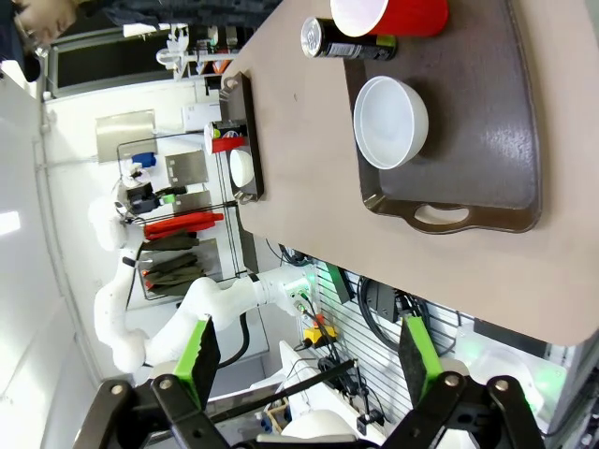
Can you measure point (132, 128) to point (69, 83) (centimetres)? 110.1 centimetres
Need depth of point (327, 13) from the camera. Report lengths in centimetres. 51.5 centimetres
Next, the distance between point (428, 73) and point (352, 329). Report lengths in centimetres. 77.5 centimetres
depth from camera for point (428, 73)
Report lengths in centimetres. 36.5 centimetres
Could you estimate how far point (69, 83) is from the camera (centimetres)? 327.3 centimetres
